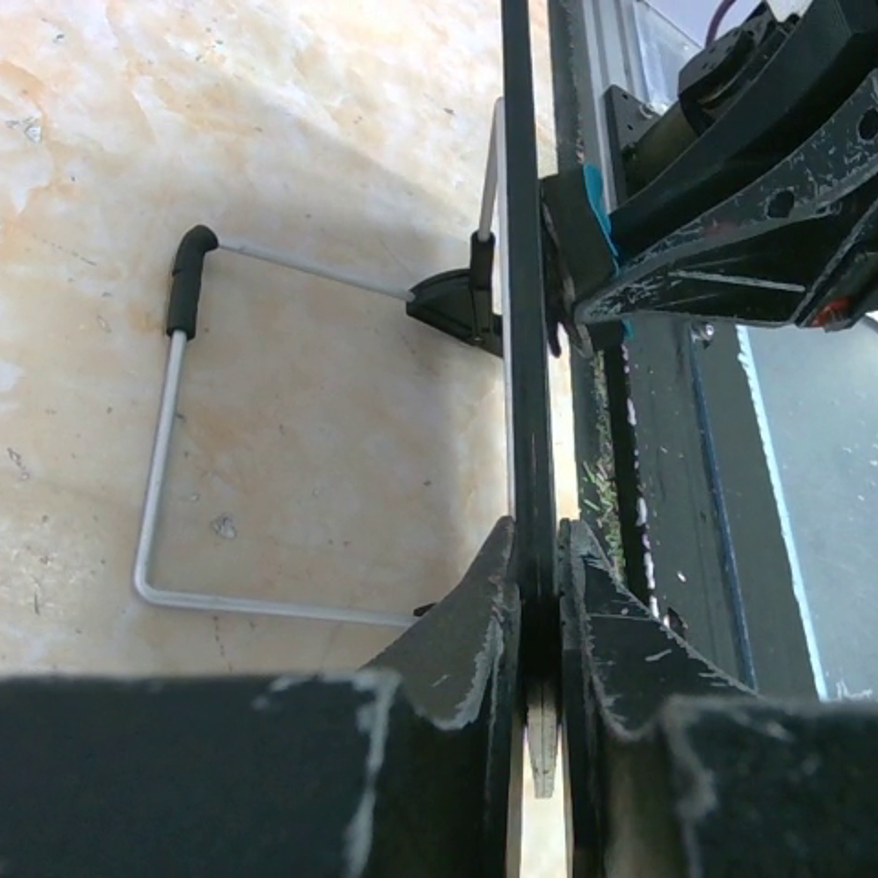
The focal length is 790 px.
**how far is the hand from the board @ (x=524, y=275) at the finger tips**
about 50 mm

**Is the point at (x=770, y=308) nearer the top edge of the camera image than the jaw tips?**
yes

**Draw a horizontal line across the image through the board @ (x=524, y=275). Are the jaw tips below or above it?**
below

